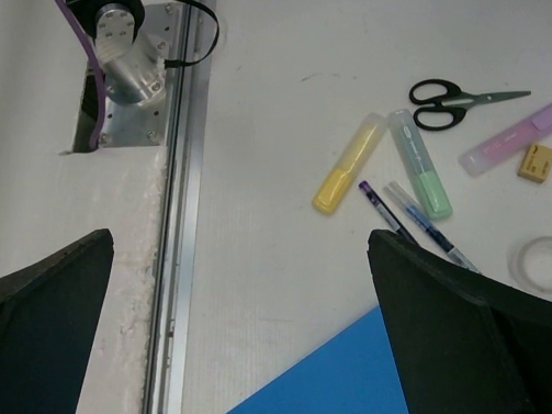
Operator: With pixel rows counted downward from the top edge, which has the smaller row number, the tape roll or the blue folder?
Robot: the tape roll
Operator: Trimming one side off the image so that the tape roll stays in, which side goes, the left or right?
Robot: left
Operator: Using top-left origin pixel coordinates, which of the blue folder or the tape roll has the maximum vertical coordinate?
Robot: the blue folder
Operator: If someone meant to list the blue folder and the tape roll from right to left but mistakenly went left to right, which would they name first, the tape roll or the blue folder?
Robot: the blue folder
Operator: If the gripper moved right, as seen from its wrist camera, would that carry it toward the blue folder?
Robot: yes
